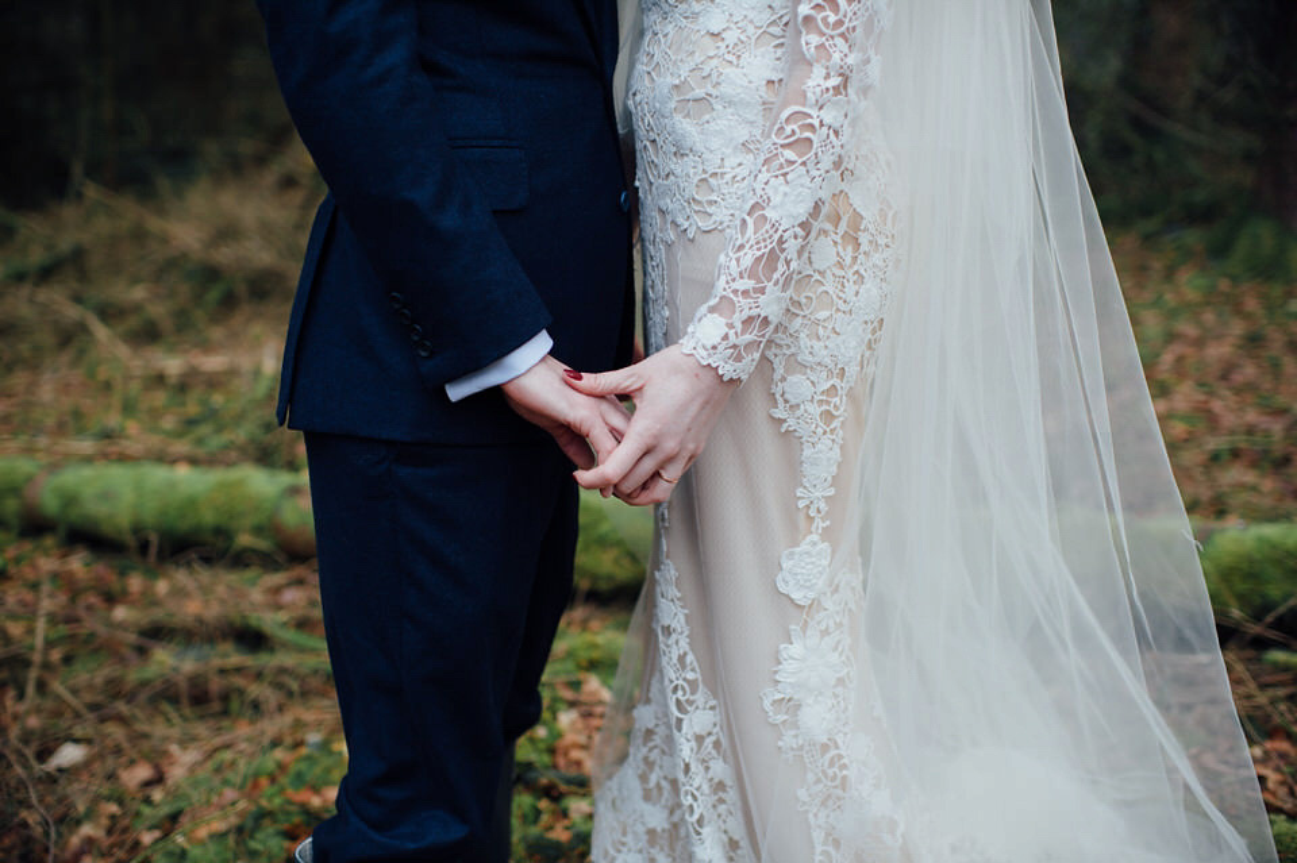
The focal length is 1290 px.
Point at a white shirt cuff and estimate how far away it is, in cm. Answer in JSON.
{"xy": [501, 368], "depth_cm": 108.1}
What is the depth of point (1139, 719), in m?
1.225
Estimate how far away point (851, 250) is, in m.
1.191
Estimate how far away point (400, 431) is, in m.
1.096
